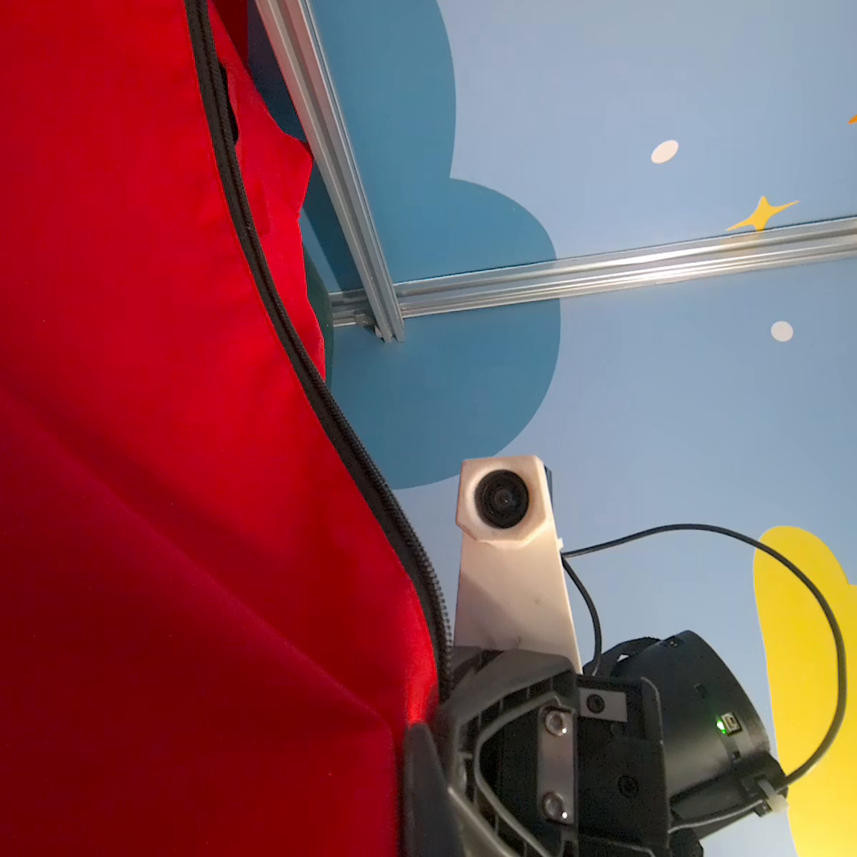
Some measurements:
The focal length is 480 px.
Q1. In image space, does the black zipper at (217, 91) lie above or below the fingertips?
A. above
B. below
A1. A

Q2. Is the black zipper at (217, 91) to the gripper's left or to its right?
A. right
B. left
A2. B

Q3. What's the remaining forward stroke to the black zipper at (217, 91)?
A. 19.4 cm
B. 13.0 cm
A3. B

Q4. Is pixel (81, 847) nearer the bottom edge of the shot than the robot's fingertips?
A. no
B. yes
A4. B

